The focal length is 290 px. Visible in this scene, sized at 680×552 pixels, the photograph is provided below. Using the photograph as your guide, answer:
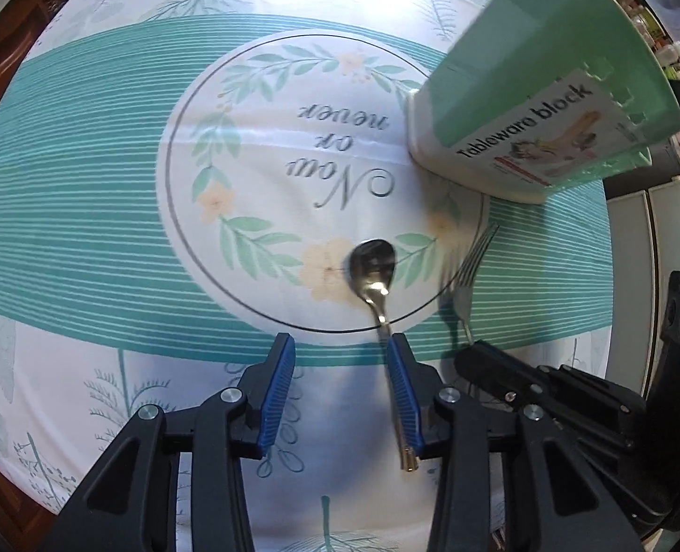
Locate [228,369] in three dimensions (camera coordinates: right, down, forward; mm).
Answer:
(-51, 43, 121)

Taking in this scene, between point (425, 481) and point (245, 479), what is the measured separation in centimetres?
10.7

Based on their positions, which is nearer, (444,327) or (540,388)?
(540,388)

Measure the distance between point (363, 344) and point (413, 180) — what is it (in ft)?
0.294

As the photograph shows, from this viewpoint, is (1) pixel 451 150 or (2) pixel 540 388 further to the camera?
(1) pixel 451 150

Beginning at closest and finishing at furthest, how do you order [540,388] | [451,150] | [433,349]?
[540,388] < [451,150] < [433,349]

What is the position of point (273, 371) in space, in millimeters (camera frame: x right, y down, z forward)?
(-23, 33, 94)

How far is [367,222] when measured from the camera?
139mm

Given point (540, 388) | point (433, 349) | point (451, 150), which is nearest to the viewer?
point (540, 388)

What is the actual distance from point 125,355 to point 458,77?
0.200 m

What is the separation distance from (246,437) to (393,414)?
9.3 cm

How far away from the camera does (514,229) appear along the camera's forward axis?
0.162 m

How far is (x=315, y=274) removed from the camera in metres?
0.132

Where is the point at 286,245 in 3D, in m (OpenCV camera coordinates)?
(-0.024, -0.014, 0.129)

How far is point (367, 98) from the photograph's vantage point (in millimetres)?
143

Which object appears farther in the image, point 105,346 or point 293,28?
point 293,28

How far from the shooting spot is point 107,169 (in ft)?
0.355

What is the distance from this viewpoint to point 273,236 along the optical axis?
128 millimetres

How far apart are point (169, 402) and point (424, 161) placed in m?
0.179

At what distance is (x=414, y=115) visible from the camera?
0.141m

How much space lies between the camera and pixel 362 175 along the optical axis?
140 mm

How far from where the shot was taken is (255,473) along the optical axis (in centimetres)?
12.0

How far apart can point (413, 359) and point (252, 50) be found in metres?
0.185
